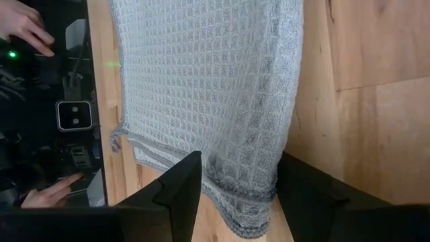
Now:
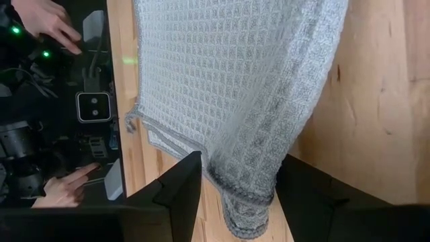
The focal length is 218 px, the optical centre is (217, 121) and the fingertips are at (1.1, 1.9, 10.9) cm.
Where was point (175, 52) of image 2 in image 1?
[156, 65]
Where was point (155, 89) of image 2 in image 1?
[139, 105]
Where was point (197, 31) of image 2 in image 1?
[176, 42]
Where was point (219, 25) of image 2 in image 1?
[195, 35]
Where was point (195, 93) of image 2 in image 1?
[178, 102]
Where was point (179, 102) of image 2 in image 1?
[163, 113]
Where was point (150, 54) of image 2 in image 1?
[132, 71]
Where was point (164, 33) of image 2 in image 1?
[145, 49]
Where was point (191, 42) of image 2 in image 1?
[171, 53]
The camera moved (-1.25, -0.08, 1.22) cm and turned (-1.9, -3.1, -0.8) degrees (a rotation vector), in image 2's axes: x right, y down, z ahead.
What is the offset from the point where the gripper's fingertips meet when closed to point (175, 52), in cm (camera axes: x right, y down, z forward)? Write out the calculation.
In image 1: (156, 65)
Lens distortion: small
Corrected for the turn = (156, 65) rotated by (1.9, 3.1, 0.8) degrees = (169, 57)
Shift in x = 169 - 175 = -6 px, too small to triangulate
Estimated depth ≈ 18.0 cm
Right of the camera = (x - centre x) * depth / focal length = (175 - 217) * 18.0 / 218 = -3.5 cm
Down from the camera = (y - centre y) * depth / focal length = (52 - 121) * 18.0 / 218 = -5.7 cm
From the fingertips = (right, down, depth) - fingertips = (-3.5, -5.7, 18.0) - (1.1, 1.9, 10.9) = (-4.6, -7.6, 7.1) cm
Between the fingers? no
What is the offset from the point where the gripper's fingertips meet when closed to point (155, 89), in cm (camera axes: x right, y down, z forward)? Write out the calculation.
In image 1: (139, 105)
Lens distortion: small
Corrected for the turn = (139, 105) rotated by (1.9, 3.1, 0.8) degrees = (152, 97)
Shift in y = 97 - 89 = 8 px, too small to triangulate
Estimated depth ≈ 21.5 cm
Right of the camera = (x - centre x) * depth / focal length = (155 - 217) * 21.5 / 218 = -6.1 cm
Down from the camera = (y - centre y) * depth / focal length = (89 - 121) * 21.5 / 218 = -3.2 cm
From the fingertips = (right, down, depth) - fingertips = (-6.1, -3.2, 21.5) - (1.1, 1.9, 10.9) = (-7.2, -5.1, 10.6) cm
Between the fingers? no
